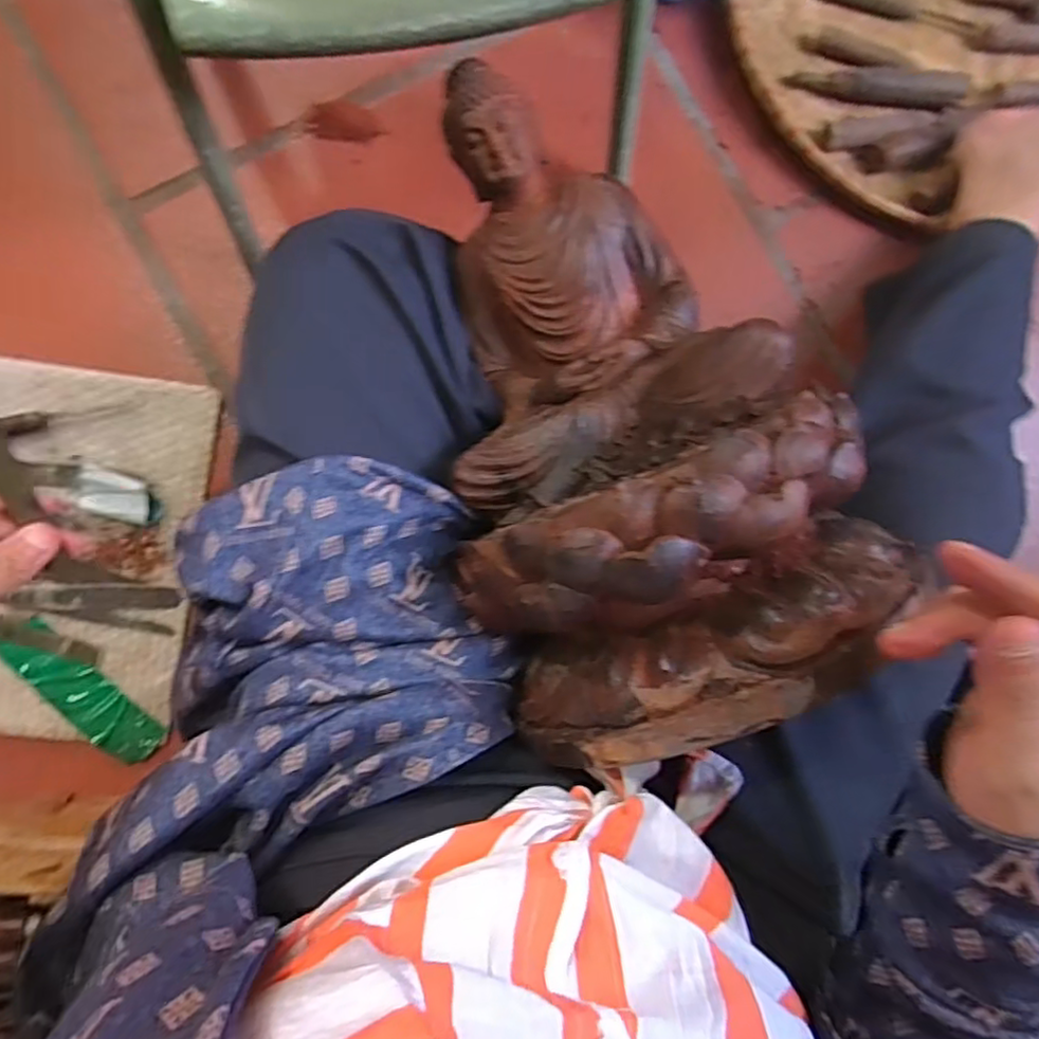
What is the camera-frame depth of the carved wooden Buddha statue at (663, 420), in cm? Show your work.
Edge pixels: (466, 58), (753, 734)
Actual size parallel to the image plane ≈ 40.8 cm
Size in the image = √((753 - 466)² + (734 - 58)²) = 734 px
Focal length ≈ 670 px
Distance = focal length × actual size / size in the image = 670 × 40.8 / 734 = 37.2 cm
